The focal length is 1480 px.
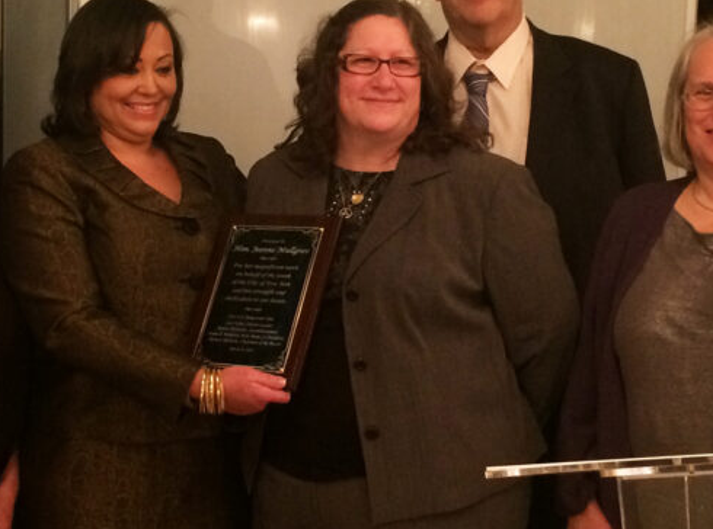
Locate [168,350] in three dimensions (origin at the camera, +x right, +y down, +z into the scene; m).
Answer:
(-0.28, 0.13, 2.22)

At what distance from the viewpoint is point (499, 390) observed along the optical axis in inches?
89.0

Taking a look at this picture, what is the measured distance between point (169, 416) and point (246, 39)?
1616 millimetres

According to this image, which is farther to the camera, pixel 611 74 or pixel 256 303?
pixel 611 74

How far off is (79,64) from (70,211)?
0.23 m

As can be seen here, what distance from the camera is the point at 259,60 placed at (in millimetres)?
3651

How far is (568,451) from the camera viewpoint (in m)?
2.26

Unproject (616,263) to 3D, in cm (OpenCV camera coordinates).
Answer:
(38, 0, 220)

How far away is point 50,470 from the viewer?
7.67 feet

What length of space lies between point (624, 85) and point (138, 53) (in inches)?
35.0

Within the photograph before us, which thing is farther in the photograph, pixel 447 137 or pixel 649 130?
pixel 649 130

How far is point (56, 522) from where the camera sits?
2.33 metres

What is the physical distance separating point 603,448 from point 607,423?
4 cm

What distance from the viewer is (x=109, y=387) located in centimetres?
231

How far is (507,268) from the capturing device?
88.5 inches

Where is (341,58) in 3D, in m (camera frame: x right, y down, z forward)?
(-0.02, -0.31, 2.25)

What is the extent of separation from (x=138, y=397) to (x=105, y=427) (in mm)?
120

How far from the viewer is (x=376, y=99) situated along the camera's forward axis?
223 centimetres

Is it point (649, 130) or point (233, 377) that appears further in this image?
point (649, 130)

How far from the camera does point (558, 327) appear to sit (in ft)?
7.51

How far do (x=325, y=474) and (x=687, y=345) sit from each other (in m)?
0.56
